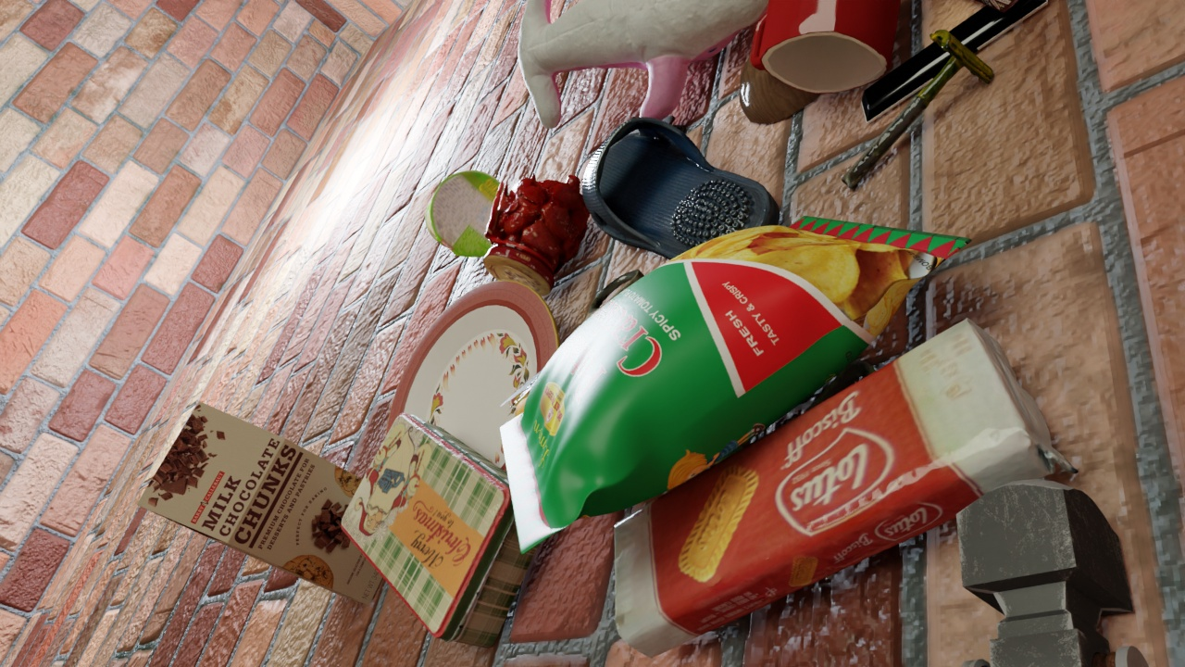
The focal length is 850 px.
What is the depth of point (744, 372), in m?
0.44
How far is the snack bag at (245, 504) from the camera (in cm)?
74.6
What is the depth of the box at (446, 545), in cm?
65.1
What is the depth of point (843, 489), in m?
0.39
